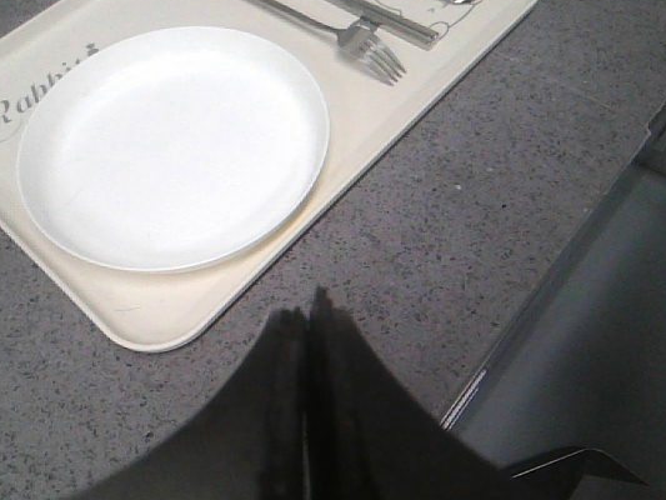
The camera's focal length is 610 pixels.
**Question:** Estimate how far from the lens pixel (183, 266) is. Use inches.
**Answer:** around 12.7 in

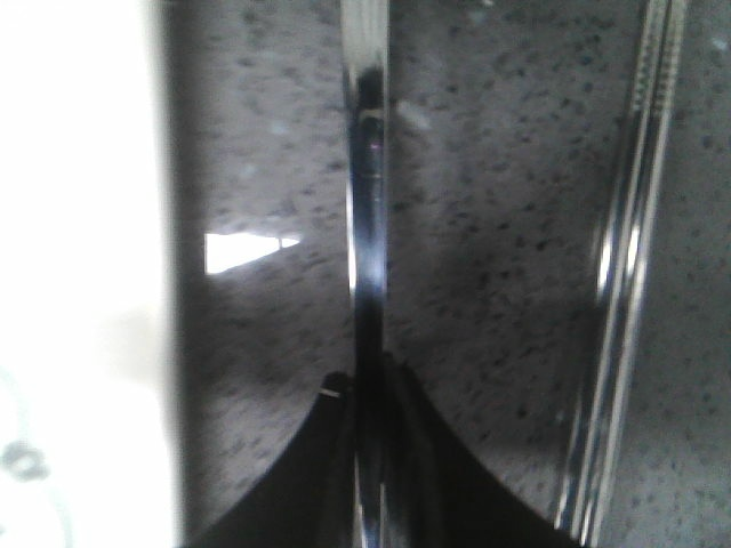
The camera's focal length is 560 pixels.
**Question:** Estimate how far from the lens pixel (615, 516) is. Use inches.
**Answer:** around 5.5 in

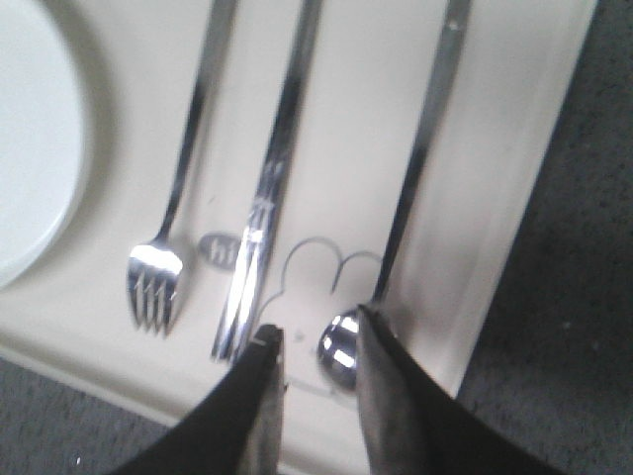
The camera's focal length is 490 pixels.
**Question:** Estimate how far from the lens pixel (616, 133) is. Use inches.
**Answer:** around 7.8 in

